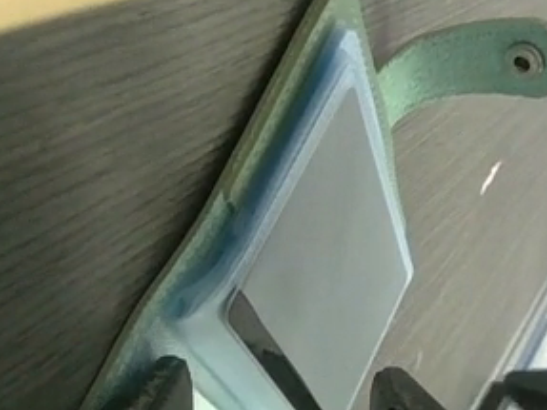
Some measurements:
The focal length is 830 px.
Question: Between the spot at (143, 277) and the spot at (48, 222), which is nearer the lens?
Answer: spot at (48, 222)

Question: Distance of the spot at (231, 187) from the lens in cm? Roughly is fine.
Answer: 15

Question: How far away from the viewer does the spot at (281, 233) sit in cm? Roughly is fine.
Answer: 16

Question: depth of the spot at (206, 403)
(in cm) Roughly is fine.
Answer: 15

